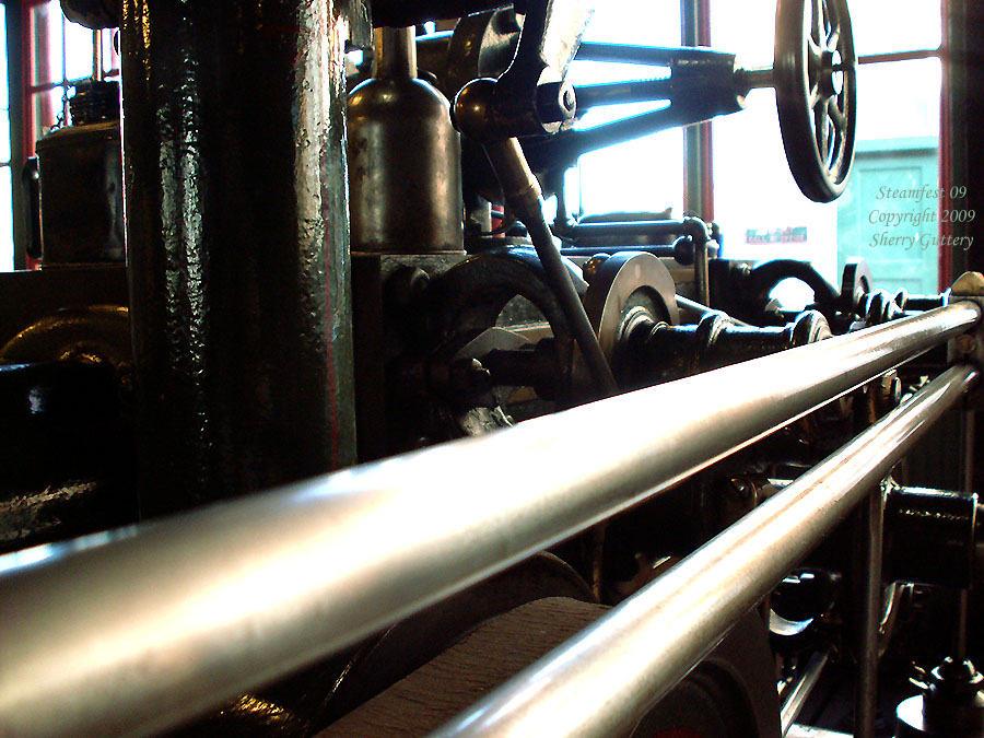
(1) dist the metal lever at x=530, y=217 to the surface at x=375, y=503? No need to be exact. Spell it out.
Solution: ninety centimetres
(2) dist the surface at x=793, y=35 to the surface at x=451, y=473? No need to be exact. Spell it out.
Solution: one hundred thirty centimetres
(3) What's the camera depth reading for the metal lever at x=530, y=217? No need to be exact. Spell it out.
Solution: two hundred twelve centimetres
